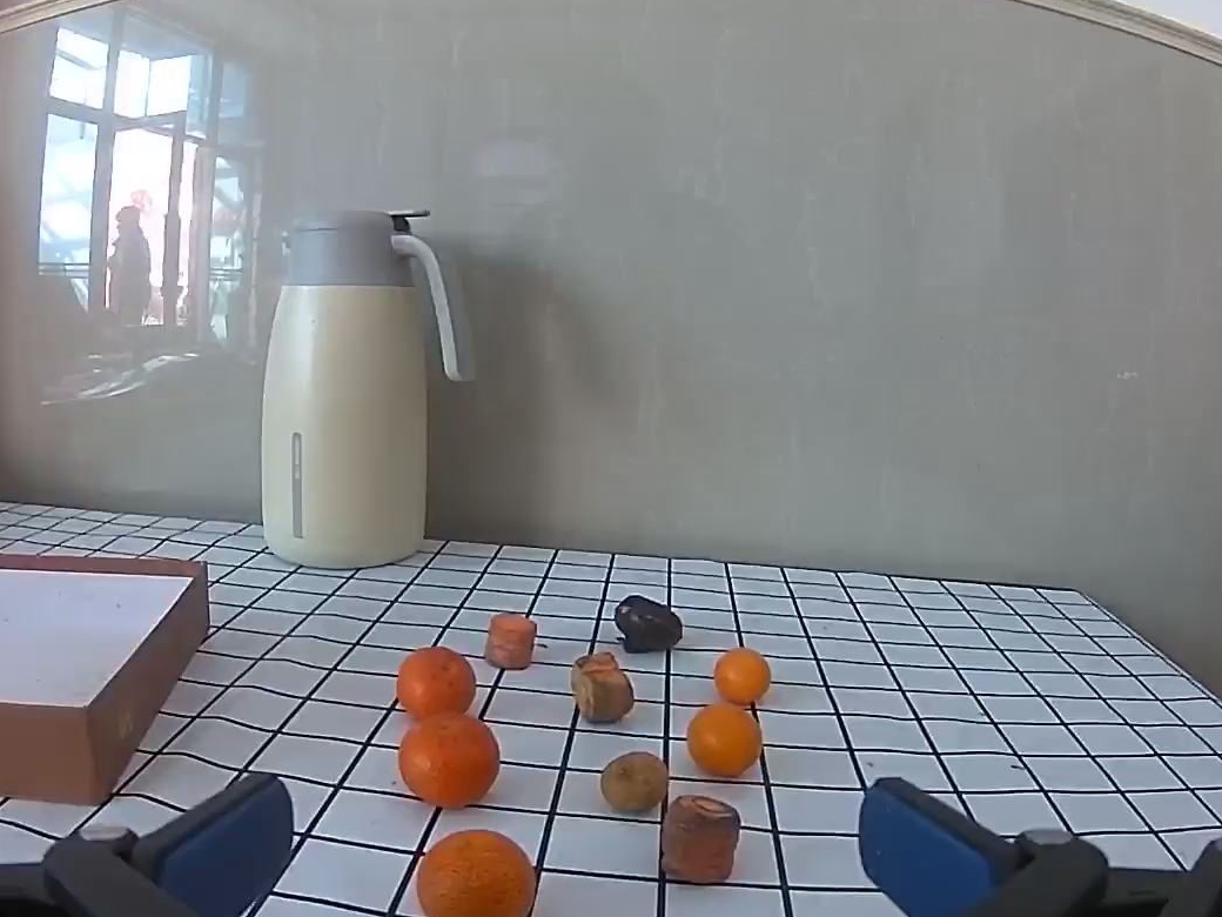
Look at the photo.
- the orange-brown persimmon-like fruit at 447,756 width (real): 4.2 centimetres
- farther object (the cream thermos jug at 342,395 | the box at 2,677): the cream thermos jug
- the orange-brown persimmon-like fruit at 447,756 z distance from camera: 35.1 centimetres
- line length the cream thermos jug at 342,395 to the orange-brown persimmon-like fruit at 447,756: 36.8 centimetres
